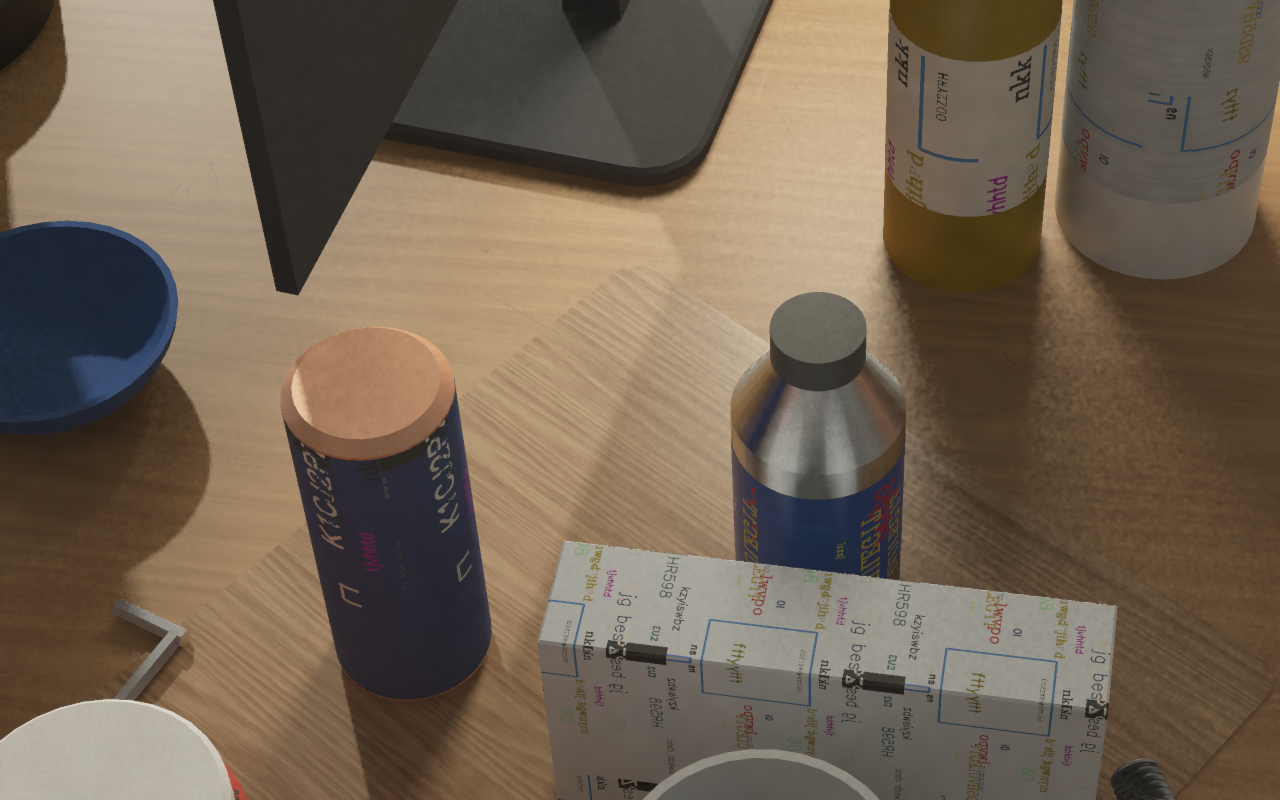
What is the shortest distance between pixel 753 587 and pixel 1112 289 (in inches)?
10.30

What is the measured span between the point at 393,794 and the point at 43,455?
0.202 meters

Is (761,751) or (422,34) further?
(422,34)

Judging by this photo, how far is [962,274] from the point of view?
1.008 metres

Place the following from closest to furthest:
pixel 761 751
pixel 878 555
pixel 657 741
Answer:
pixel 761 751 < pixel 657 741 < pixel 878 555

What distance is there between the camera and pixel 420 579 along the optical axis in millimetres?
853

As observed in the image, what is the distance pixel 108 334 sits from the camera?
3.336 feet

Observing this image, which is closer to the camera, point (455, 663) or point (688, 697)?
point (688, 697)

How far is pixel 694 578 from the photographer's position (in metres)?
0.819

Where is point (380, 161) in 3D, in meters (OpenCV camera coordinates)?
(-0.103, -0.095, 1.077)

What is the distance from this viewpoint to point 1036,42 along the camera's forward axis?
0.931 m

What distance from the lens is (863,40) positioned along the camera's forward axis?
1110 mm

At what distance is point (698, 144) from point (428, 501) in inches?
11.01

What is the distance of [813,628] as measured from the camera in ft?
2.642

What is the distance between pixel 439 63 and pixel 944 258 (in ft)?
0.759

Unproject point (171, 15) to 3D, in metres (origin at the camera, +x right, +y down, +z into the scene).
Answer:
(-0.197, -0.162, 1.141)

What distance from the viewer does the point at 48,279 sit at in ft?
3.367
